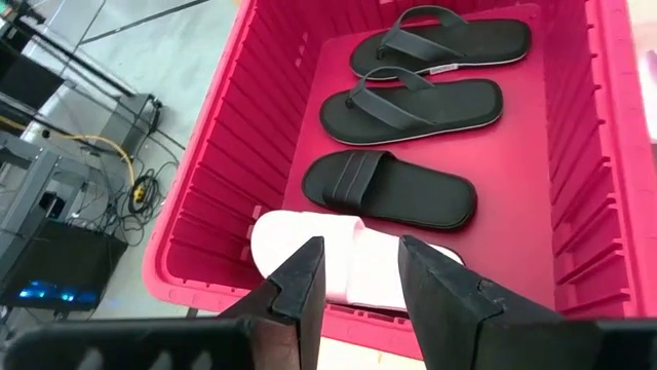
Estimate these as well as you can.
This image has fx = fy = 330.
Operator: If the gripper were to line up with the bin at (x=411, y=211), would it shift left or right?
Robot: right
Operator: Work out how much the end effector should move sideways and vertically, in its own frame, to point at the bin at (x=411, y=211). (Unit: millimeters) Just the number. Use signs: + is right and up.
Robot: 97, -128
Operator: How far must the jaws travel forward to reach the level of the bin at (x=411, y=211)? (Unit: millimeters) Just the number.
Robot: 318
